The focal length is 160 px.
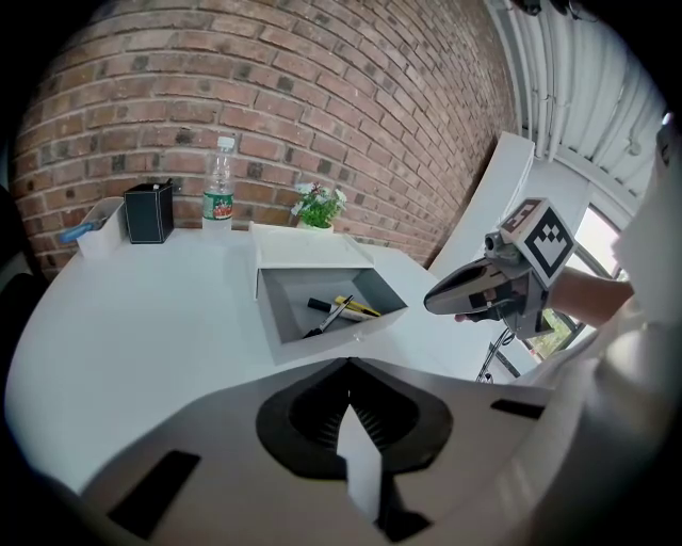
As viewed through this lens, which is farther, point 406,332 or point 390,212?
point 390,212

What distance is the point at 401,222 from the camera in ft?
2.621

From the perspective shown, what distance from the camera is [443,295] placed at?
180mm

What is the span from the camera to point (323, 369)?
0.086m

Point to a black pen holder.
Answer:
[150,213]

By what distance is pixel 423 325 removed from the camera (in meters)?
0.361

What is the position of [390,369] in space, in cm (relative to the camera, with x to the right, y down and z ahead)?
(2.8, 5.6, 8.6)

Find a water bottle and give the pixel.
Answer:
[217,192]

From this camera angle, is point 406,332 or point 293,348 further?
point 406,332

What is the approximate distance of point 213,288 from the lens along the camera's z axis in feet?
0.739

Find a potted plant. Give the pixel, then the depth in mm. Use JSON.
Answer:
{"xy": [320, 205], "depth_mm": 391}

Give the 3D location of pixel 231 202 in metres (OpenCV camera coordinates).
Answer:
(-0.242, -0.159, 0.288)

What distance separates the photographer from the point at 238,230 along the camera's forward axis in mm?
401

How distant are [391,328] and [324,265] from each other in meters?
0.185

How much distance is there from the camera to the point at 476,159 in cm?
79.4

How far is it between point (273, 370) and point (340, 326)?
0.408 ft

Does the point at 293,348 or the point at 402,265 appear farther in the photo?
the point at 402,265

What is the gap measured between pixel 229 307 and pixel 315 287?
0.159 m

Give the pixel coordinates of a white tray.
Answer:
(103, 243)

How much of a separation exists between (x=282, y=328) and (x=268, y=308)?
53 mm

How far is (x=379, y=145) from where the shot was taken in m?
0.468
